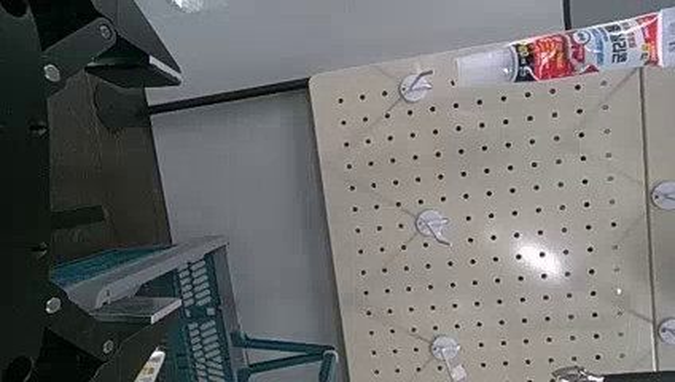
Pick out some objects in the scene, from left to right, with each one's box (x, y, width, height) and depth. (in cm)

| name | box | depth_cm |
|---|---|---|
| beige pegboard | [310, 53, 344, 329] | 44.2 |
| white adhesive hook | [400, 70, 33, 33] | 44.0 |
| white adhesive hook | [416, 210, 36, 35] | 45.2 |
| white adhesive hook | [430, 336, 36, 46] | 46.4 |
| red and white tube | [457, 8, 218, 78] | 31.8 |

